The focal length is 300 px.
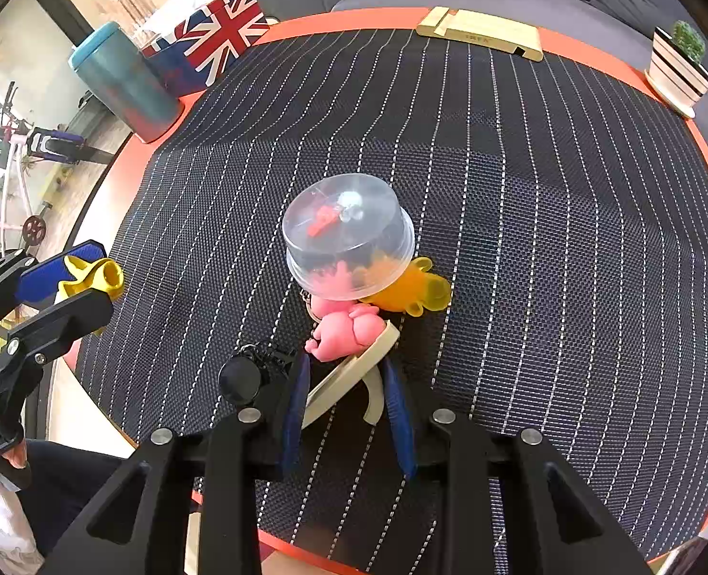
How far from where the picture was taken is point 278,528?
107 millimetres

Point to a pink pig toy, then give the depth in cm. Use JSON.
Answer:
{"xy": [344, 332], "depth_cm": 12.0}

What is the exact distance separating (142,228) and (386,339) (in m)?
0.216

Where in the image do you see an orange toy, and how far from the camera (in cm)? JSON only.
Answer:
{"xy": [420, 289], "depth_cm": 12.3}

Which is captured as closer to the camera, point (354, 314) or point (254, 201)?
point (354, 314)

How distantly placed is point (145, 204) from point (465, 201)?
0.251m

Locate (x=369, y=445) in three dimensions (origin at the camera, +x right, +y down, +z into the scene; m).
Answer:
(0.007, 0.069, 0.116)

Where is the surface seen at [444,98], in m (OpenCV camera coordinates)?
(0.065, -0.134, 0.172)

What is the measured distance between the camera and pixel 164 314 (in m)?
0.161

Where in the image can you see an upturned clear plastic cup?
(348, 236)

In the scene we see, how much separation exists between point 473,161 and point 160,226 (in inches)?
8.68

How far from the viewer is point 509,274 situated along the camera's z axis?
0.126m

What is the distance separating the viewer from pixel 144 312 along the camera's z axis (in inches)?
6.53

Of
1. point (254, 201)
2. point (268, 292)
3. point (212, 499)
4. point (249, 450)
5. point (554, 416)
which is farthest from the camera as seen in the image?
point (254, 201)

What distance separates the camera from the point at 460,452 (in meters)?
0.061

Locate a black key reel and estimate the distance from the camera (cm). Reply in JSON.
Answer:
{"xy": [244, 380], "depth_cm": 12.7}

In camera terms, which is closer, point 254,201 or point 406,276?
point 406,276

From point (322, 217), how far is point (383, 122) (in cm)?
9.9

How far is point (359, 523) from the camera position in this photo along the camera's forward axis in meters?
0.102

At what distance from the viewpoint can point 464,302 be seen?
5.00 inches

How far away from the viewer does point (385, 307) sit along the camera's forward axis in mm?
124
